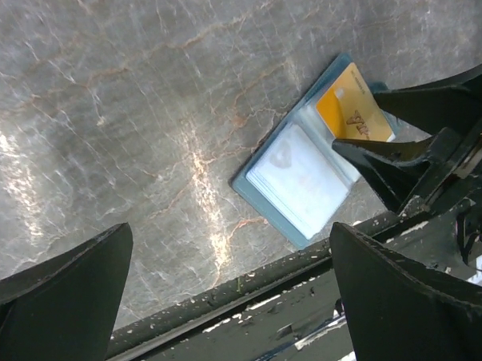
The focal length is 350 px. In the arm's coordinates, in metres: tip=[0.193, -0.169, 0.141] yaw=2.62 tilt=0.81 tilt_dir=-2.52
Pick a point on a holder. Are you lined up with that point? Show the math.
Holder: at (253, 188)
Going straight down, the gripper lands at: (163, 186)
Gap right in the image ≈ 0.077 m
Gap up in the image ≈ -0.006 m
Image right, in the arm's axes = (cos(yaw), sin(yaw)) = (cos(2.62), sin(2.62)) = (-0.867, 0.498)
Image up, in the arm's axes = (-sin(yaw), cos(yaw)) = (-0.498, -0.867)
Move = gap right × image right + gap up × image up = 0.077 × (-0.867, 0.498) + (-0.006) × (-0.498, -0.867) = (-0.064, 0.044) m
New position = tip + move = (0.193, -0.169) + (-0.064, 0.044) = (0.129, -0.125) m
Distance to move = √((-0.064)² + 0.044²) = 0.078 m
Lined up (within 0.02 m)? 0.078 ≥ 0.02, so no
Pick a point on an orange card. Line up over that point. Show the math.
Orange card: at (352, 111)
Going straight down, the gripper lands at: (163, 186)
Gap right in the image ≈ 0.161 m
Gap up in the image ≈ 0.059 m
Image right, in the arm's axes = (cos(yaw), sin(yaw)) = (cos(2.62), sin(2.62)) = (-0.867, 0.498)
Image up, in the arm's axes = (-sin(yaw), cos(yaw)) = (-0.498, -0.867)
Move = gap right × image right + gap up × image up = 0.161 × (-0.867, 0.498) + 0.059 × (-0.498, -0.867) = (-0.169, 0.029) m
New position = tip + move = (0.193, -0.169) + (-0.169, 0.029) = (0.024, -0.140) m
Distance to move = √((-0.169)² + 0.029²) = 0.171 m
Lined up to begin with (within 0.02 m)? 0.171 ≥ 0.02, so no
